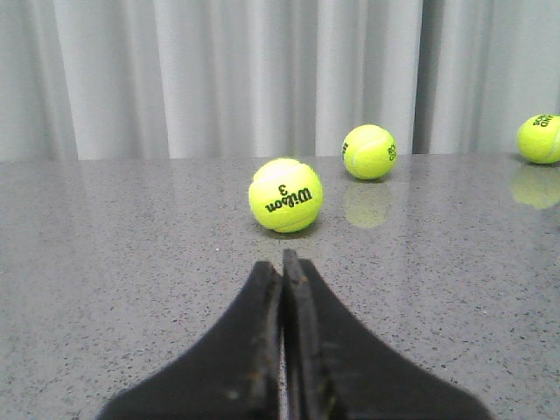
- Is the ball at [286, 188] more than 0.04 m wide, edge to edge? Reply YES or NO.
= YES
